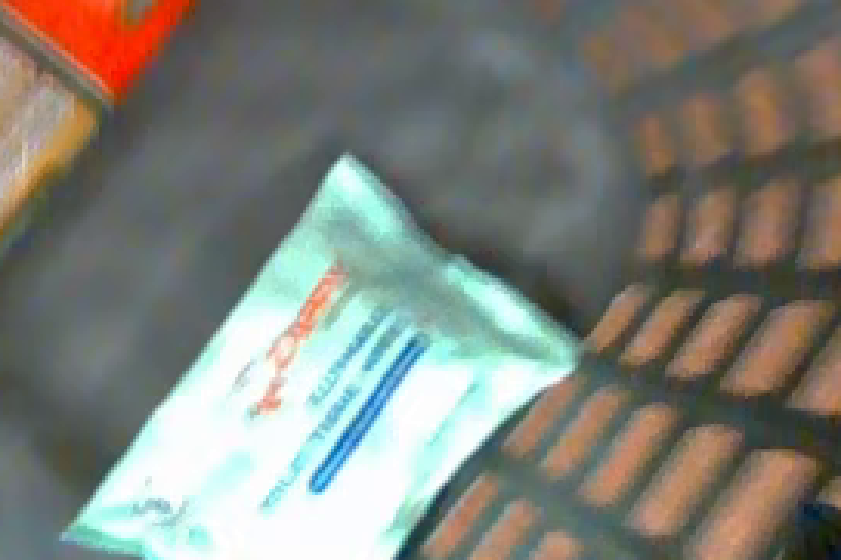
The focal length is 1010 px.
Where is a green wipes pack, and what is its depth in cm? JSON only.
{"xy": [378, 354], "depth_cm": 27.1}
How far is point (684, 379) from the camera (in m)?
0.221
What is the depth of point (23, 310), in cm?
28.8
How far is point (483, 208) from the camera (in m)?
0.303
